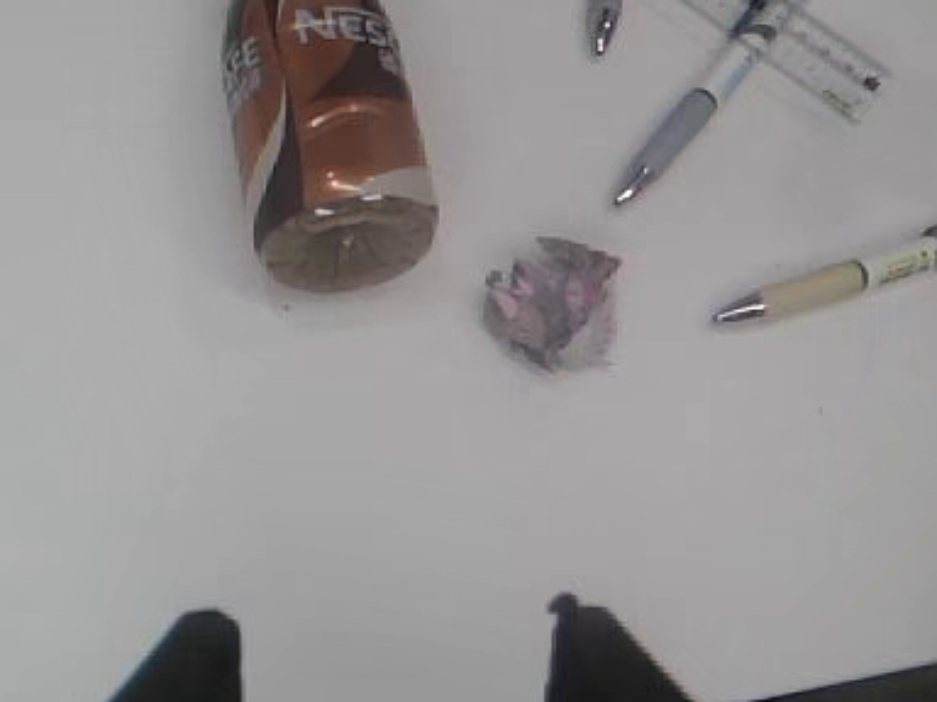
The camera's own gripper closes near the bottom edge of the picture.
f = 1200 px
Report the distance the coffee at [325, 91] lies ahead of the fingertips along the gripper's heading. Reply in plain English. -> Around 255 mm forward.
Aligning with the coffee at [325, 91]. Lateral correction? Vertical correction? Reply in plain English. -> Adjust 18 mm left and 25 mm up.
